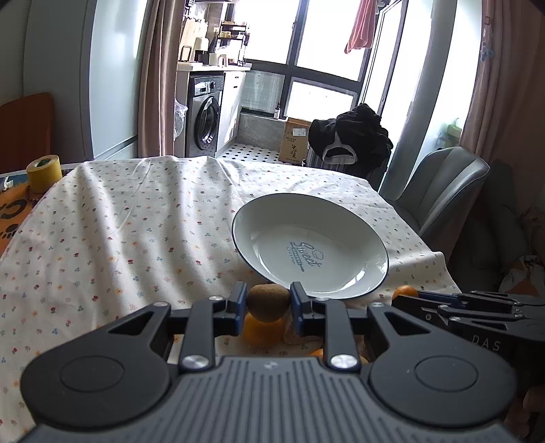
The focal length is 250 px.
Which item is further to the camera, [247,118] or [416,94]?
[247,118]

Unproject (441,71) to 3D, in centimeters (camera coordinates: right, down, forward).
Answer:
(87.4, -79.0, 87.7)

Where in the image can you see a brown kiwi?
(268,301)

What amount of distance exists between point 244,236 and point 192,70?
1.469m

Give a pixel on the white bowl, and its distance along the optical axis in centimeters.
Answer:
(341,218), 38.3 centimeters

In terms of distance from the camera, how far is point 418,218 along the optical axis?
3.692 ft

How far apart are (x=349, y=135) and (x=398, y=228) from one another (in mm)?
872

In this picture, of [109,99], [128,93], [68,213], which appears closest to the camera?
[68,213]

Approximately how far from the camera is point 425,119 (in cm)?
105.0

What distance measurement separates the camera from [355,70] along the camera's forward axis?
89.58 inches

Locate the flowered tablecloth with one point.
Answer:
[119,238]

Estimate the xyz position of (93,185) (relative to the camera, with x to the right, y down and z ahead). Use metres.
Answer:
(-0.313, -0.075, 0.368)

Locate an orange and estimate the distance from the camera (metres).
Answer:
[262, 331], 0.212 metres

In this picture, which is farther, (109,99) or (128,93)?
(128,93)

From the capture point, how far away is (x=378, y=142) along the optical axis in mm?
1151

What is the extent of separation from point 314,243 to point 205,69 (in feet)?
5.415

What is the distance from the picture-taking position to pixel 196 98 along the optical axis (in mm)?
1522

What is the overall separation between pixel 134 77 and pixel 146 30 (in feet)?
0.791

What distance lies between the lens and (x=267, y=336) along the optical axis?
0.699 feet

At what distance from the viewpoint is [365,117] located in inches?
46.07

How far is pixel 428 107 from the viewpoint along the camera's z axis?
1.014 metres
